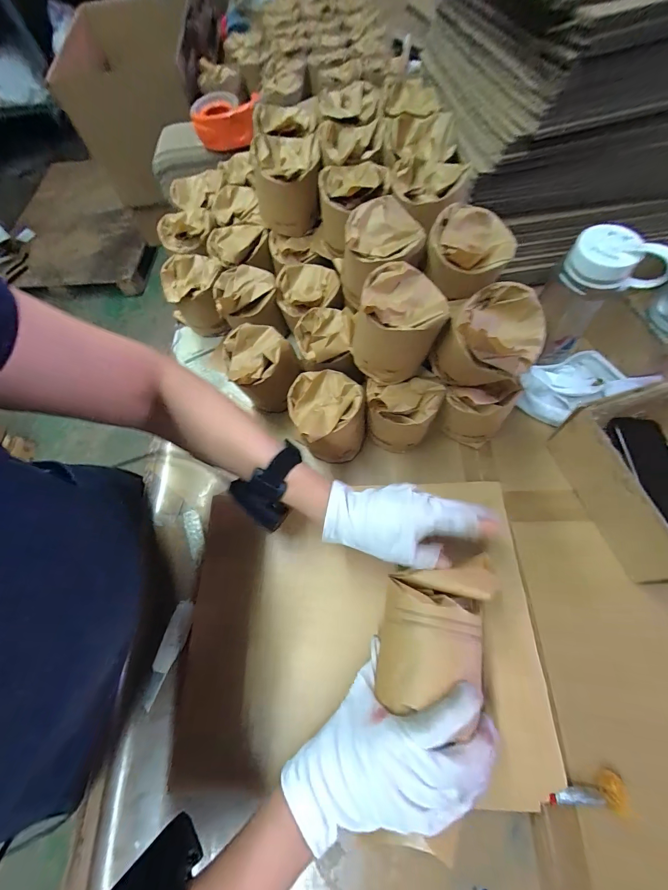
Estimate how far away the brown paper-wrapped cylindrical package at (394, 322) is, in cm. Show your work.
Edges: (400, 262), (400, 382)
Actual span ~ 13.7 cm
Span in the image = 382 - 262 = 120 px
Focal length ~ 350 px
Depth = focal length * actual span / span in the image = 350 * 13.7 / 120 = 40.0 cm
